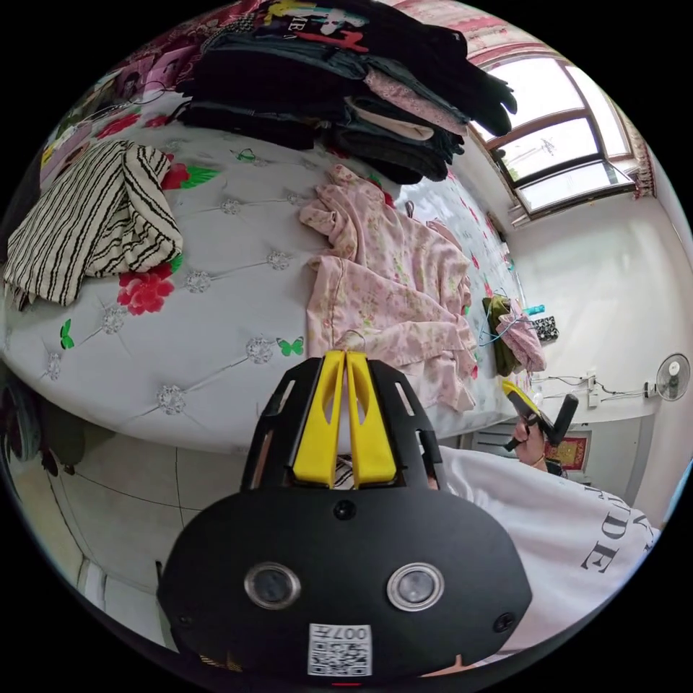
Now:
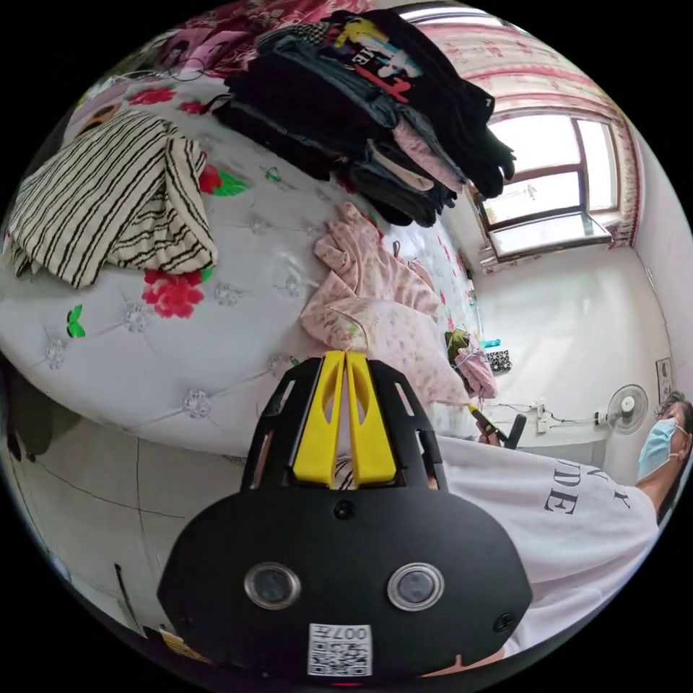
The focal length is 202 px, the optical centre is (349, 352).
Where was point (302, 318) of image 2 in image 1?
[292, 293]
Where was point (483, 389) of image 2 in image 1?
[531, 361]
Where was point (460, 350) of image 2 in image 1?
[502, 317]
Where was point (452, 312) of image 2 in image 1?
[488, 277]
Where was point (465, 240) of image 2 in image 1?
[492, 200]
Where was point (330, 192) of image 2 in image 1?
[318, 159]
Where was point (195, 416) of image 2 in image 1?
[171, 412]
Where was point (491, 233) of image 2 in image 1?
[517, 190]
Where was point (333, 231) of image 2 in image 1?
[321, 195]
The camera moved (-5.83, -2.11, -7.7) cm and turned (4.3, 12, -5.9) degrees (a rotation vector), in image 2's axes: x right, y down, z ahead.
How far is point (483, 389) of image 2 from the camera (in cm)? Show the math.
Match in image 1: (531, 361)
Lens distortion: too large to triangulate
Depth ~ 88.3 cm
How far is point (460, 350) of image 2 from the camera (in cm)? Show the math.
Match in image 1: (502, 317)
Lens distortion: too large to triangulate
Depth ~ 91.8 cm
